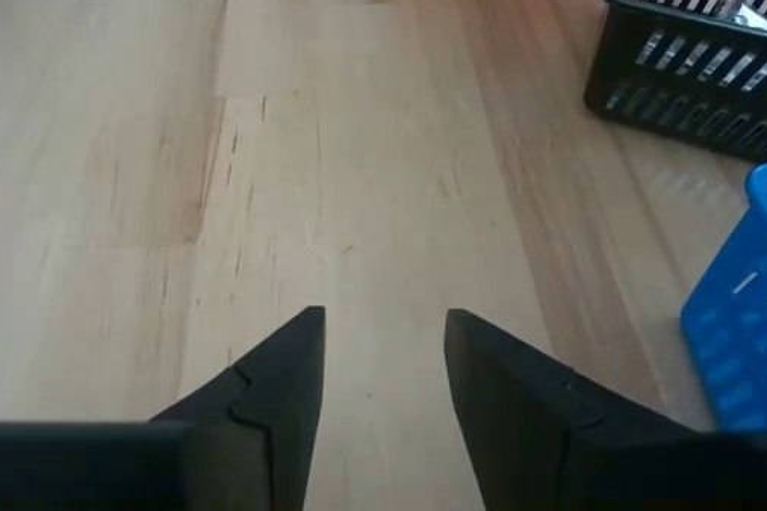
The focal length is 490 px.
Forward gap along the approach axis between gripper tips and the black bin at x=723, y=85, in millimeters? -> About 77mm.
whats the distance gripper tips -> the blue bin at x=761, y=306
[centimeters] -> About 8.2cm.
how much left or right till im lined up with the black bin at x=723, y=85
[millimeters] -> Right: 116mm.
